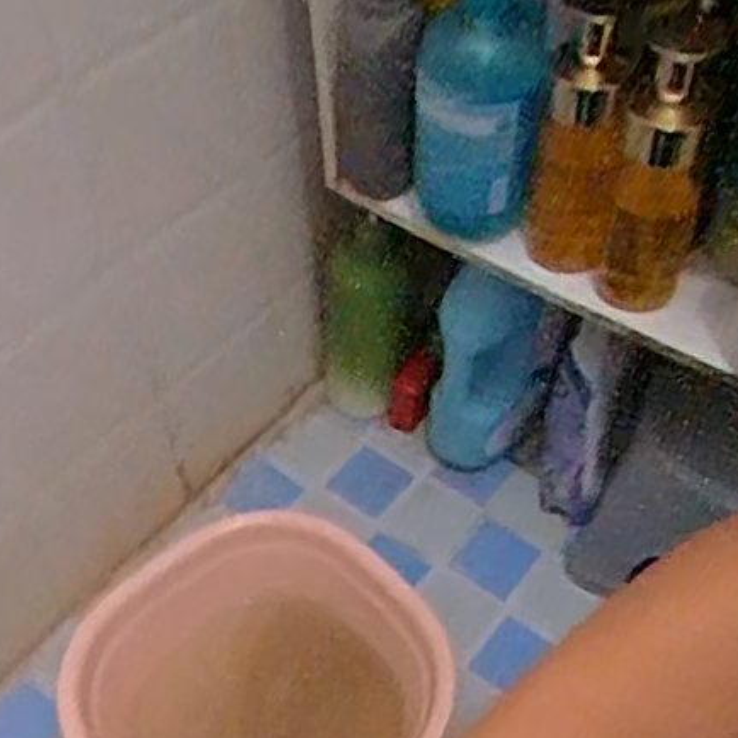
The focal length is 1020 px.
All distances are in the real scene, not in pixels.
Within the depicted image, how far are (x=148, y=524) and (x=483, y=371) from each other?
1.141 feet

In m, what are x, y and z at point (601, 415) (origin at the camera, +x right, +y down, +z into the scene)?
(0.193, 0.039, 0.845)

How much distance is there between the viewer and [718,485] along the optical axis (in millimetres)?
803

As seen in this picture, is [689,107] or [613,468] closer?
[689,107]

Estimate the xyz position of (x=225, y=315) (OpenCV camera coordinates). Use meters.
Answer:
(-0.144, -0.053, 1.032)

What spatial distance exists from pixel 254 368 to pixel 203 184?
23.1 centimetres

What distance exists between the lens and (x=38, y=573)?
34.31 inches

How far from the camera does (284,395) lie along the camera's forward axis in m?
1.098

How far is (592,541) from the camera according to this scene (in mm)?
950

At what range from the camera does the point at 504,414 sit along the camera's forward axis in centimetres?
101.9

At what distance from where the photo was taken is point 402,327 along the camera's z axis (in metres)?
0.995

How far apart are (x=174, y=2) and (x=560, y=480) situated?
0.565m

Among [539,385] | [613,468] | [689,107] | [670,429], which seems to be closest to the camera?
[689,107]

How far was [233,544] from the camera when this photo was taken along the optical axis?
2.914ft

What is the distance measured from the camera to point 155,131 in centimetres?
88.0

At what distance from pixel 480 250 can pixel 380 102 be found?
134 mm

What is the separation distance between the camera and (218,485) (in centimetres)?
106.3

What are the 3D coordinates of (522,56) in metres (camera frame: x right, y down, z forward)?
(0.095, -0.193, 0.639)

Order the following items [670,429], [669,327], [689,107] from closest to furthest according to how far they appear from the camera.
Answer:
[689,107] → [669,327] → [670,429]

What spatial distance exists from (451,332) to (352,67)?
0.982 feet

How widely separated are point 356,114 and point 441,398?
0.343 m

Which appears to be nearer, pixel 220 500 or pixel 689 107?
pixel 689 107
